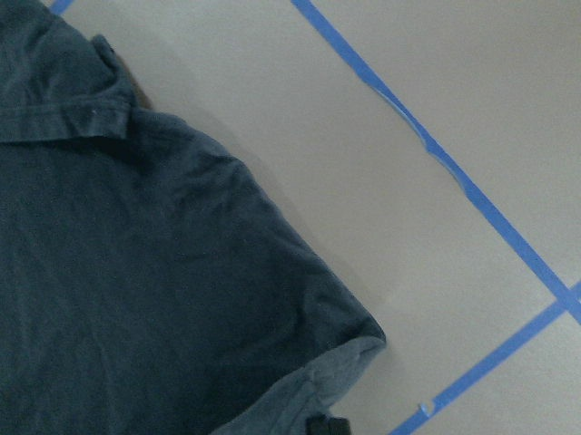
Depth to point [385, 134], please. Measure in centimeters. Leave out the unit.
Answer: 29.4
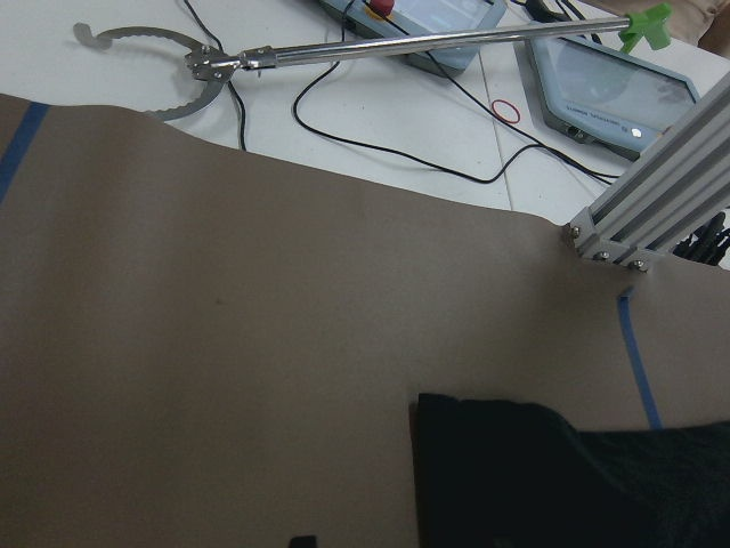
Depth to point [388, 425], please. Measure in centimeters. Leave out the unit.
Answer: 27.8
